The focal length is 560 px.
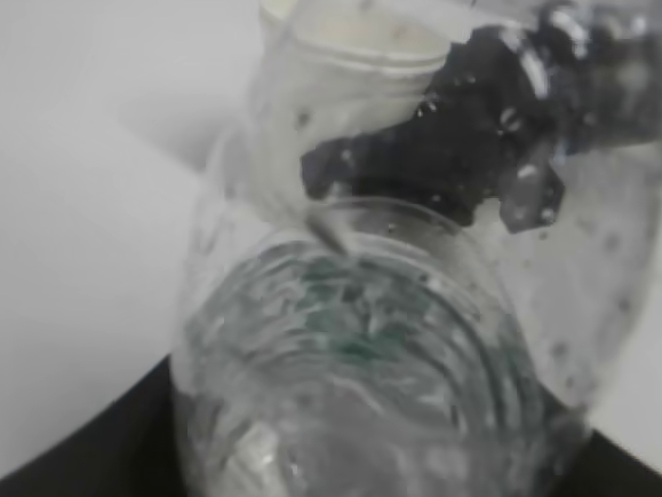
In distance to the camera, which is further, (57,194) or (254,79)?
(254,79)

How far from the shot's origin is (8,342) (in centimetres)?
17.1

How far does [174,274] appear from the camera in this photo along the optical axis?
0.676 ft

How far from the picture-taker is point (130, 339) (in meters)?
0.181

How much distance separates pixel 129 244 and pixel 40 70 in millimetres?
145

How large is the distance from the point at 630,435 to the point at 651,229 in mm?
145

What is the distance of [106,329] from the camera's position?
0.598 feet

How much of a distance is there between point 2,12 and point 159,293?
253 millimetres

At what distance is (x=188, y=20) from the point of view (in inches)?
15.38

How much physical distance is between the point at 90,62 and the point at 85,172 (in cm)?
10.8

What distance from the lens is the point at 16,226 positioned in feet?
0.680

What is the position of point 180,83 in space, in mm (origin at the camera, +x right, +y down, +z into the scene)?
(-86, -94, 317)

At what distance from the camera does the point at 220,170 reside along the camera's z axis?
0.259m

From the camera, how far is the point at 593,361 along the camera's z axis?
0.719 ft

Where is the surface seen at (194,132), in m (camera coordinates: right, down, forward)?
(-0.069, -0.059, 0.282)

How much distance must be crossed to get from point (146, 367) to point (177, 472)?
8.3cm

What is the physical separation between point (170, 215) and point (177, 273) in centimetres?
3.3

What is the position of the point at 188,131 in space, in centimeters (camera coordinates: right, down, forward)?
(-7.2, -5.9, 28.0)

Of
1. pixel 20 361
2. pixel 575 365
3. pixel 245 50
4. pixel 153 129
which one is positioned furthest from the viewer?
pixel 245 50

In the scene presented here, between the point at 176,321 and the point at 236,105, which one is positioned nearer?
the point at 176,321

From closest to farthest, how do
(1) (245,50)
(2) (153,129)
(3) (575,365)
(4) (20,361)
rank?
(4) (20,361)
(3) (575,365)
(2) (153,129)
(1) (245,50)

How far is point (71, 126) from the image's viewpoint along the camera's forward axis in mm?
263

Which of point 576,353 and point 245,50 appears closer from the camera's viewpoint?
point 576,353
